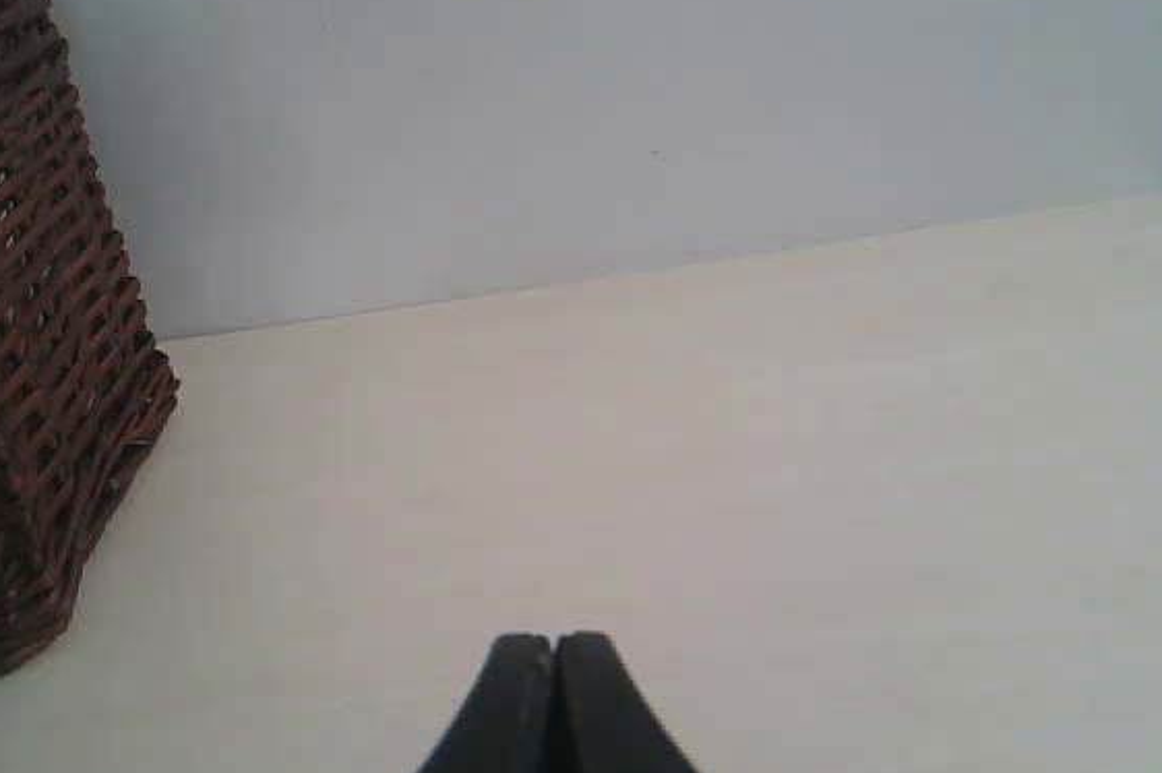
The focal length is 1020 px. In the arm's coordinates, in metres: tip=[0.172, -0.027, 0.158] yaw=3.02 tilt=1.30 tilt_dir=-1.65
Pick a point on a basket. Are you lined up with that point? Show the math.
Basket: pixel (3, 321)
Spot straight below the gripper: below the image
Error right in the image: about -0.224 m
Error up in the image: about 0.275 m
Image right, in the arm's axes = (cos(yaw), sin(yaw)) = (cos(3.02), sin(3.02)) = (-0.993, 0.121)
Image up, in the arm's axes = (-sin(yaw), cos(yaw)) = (-0.121, -0.993)
Move = error right * image right + error up * image up = -0.224 * (-0.993, 0.121) + 0.275 * (-0.121, -0.993) = (0.189, -0.300) m
Goal = tip + move = (0.172, -0.027) + (0.189, -0.300) = (0.361, -0.327) m
Distance to move = sqrt(0.189^2 + (-0.300)^2) = 0.355 m
Lined up (within 0.02 m)? 0.355 >= 0.02, so no
